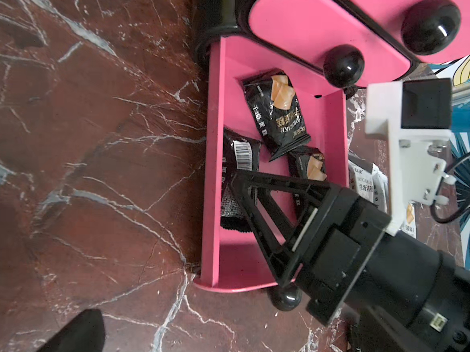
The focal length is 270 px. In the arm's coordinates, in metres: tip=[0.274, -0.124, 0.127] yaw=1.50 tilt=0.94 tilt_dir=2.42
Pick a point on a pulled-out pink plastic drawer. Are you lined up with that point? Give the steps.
Pulled-out pink plastic drawer: at (227, 246)
Where the gripper would land if lowered straight down: (122, 278)
Gap right in the picture ≈ 0.084 m
Gap up in the picture ≈ 0.017 m
Picture right, in the arm's axes = (cos(yaw), sin(yaw)) = (cos(1.50), sin(1.50)) = (0.071, 0.997)
Picture up, in the arm's axes = (-sin(yaw), cos(yaw)) = (-0.997, 0.071)
Move = gap right * picture right + gap up * picture up = 0.084 * (0.071, 0.997) + 0.017 * (-0.997, 0.071) = (-0.011, 0.085) m
New position = tip + move = (0.274, -0.124) + (-0.011, 0.085) = (0.263, -0.039) m
Distance to move = sqrt((-0.011)^2 + 0.085^2) = 0.086 m
Lined up (within 0.02 m)? 0.086 >= 0.02, so no
